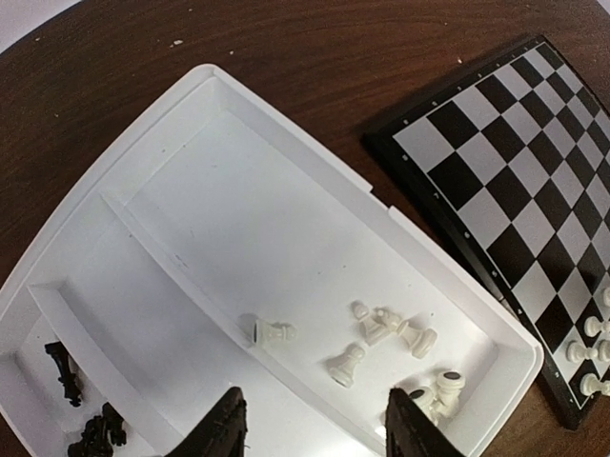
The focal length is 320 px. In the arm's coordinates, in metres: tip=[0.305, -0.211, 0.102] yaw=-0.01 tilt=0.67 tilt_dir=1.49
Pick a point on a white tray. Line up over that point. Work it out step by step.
White tray: at (216, 219)
Going straight down, the gripper lands at: (307, 364)
Gap right in the image ≈ -0.057 m
Gap up in the image ≈ 0.086 m
Image right, in the arm's axes = (cos(yaw), sin(yaw)) = (cos(-0.01), sin(-0.01)) = (1.000, -0.010)
Image up, in the arm's axes = (-sin(yaw), cos(yaw)) = (0.010, 1.000)
Move = gap right × image right + gap up × image up = -0.057 × (1.000, -0.010) + 0.086 × (0.010, 1.000) = (-0.056, 0.087) m
Target = tip + move = (0.305, -0.211) + (-0.056, 0.087) = (0.249, -0.124) m
Length of the move = √((-0.056)² + 0.087²) = 0.103 m
Already lined up (within 0.02 m)? 0.103 ≥ 0.02, so no
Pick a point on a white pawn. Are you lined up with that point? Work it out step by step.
White pawn: at (341, 371)
Going straight down, the gripper lands at: (307, 364)
Gap right in the image ≈ 0.018 m
Gap up in the image ≈ -0.003 m
Image right, in the arm's axes = (cos(yaw), sin(yaw)) = (cos(-0.01), sin(-0.01)) = (1.000, -0.010)
Image up, in the arm's axes = (-sin(yaw), cos(yaw)) = (0.010, 1.000)
Move = gap right × image right + gap up × image up = 0.018 × (1.000, -0.010) + (-0.003) × (0.010, 1.000) = (0.018, -0.003) m
Target = tip + move = (0.305, -0.211) + (0.018, -0.003) = (0.323, -0.214) m
Length of the move = √(0.018² + (-0.003)²) = 0.018 m
Lined up (within 0.02 m)? 0.018 < 0.02, so yes
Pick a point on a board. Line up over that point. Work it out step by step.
Board: at (498, 154)
Going straight down, the gripper lands at: (307, 364)
Gap right in the image ≈ 0.138 m
Gap up in the image ≈ 0.137 m
Image right, in the arm's axes = (cos(yaw), sin(yaw)) = (cos(-0.01), sin(-0.01)) = (1.000, -0.010)
Image up, in the arm's axes = (-sin(yaw), cos(yaw)) = (0.010, 1.000)
Move = gap right × image right + gap up × image up = 0.138 × (1.000, -0.010) + 0.137 × (0.010, 1.000) = (0.139, 0.136) m
Target = tip + move = (0.305, -0.211) + (0.139, 0.136) = (0.444, -0.075) m
Length of the move = √(0.139² + 0.136²) = 0.194 m
Already lined up (within 0.02 m)? 0.194 ≥ 0.02, so no
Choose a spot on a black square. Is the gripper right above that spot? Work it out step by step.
Black square: at (450, 119)
Going straight down, the gripper lands at: (307, 364)
Gap right in the image ≈ 0.100 m
Gap up in the image ≈ 0.162 m
Image right, in the arm's axes = (cos(yaw), sin(yaw)) = (cos(-0.01), sin(-0.01)) = (1.000, -0.010)
Image up, in the arm's axes = (-sin(yaw), cos(yaw)) = (0.010, 1.000)
Move = gap right × image right + gap up × image up = 0.100 × (1.000, -0.010) + 0.162 × (0.010, 1.000) = (0.102, 0.161) m
Target = tip + move = (0.305, -0.211) + (0.102, 0.161) = (0.407, -0.050) m
Length of the move = √(0.102² + 0.161²) = 0.191 m
Lined up (within 0.02 m)? 0.191 ≥ 0.02, so no
